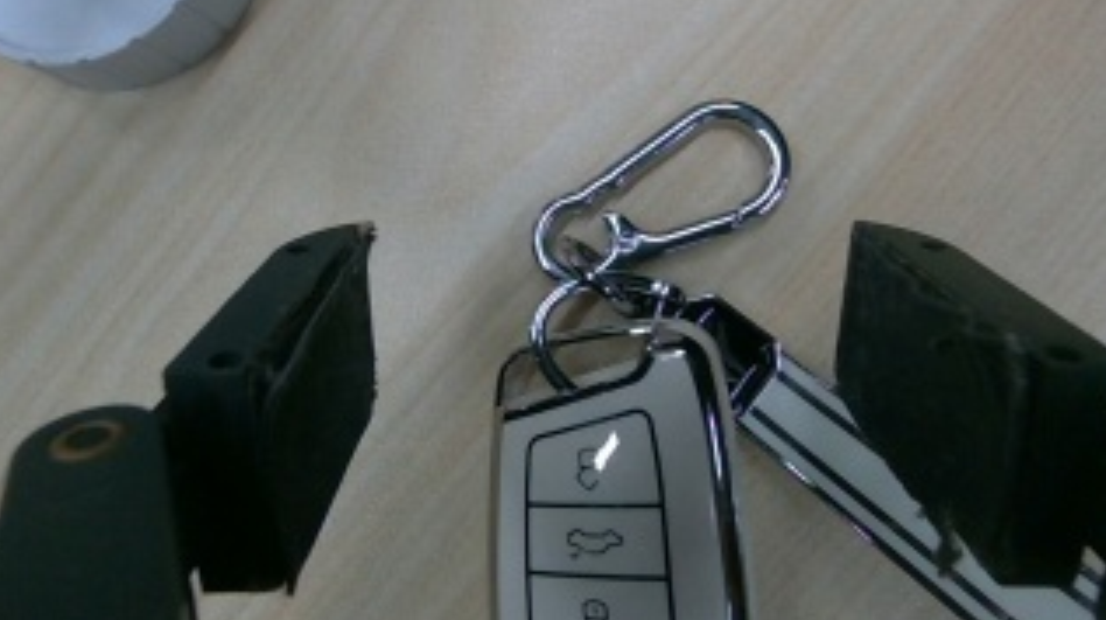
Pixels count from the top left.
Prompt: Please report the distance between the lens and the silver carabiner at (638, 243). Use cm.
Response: 13.1 centimeters

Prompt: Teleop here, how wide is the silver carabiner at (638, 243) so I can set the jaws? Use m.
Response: 0.018 meters

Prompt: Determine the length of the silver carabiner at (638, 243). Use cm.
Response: 4.8 centimeters

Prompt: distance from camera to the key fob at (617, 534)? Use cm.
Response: 11.0 centimeters

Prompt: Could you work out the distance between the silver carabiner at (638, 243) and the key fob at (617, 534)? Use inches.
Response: 1.9 inches

